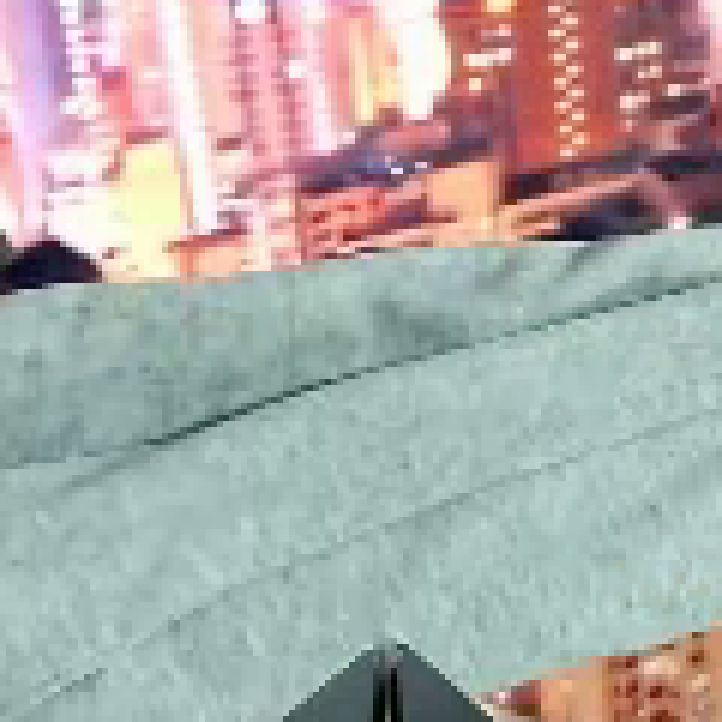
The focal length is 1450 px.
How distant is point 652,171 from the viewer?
382mm

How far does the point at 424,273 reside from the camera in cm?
35.1

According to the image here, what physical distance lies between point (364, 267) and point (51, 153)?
0.08 m

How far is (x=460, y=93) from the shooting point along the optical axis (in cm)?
36.0

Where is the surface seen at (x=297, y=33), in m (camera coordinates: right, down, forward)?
(-0.015, -0.076, 0.344)

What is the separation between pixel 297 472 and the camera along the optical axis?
13.09 inches

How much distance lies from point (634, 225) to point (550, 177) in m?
0.03

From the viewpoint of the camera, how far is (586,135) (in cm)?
37.4

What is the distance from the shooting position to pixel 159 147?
1.111 feet

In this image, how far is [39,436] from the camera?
32.2 cm

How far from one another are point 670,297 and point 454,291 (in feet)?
0.18

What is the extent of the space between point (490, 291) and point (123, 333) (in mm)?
91

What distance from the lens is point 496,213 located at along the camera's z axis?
370mm

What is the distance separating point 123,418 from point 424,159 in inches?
3.88

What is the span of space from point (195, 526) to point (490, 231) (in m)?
0.11

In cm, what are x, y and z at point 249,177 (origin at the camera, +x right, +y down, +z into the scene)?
(-2.6, -4.3, 34.6)

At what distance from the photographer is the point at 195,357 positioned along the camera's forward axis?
1.087 ft

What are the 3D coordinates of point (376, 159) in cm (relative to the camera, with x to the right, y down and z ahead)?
(0.4, -4.9, 35.6)
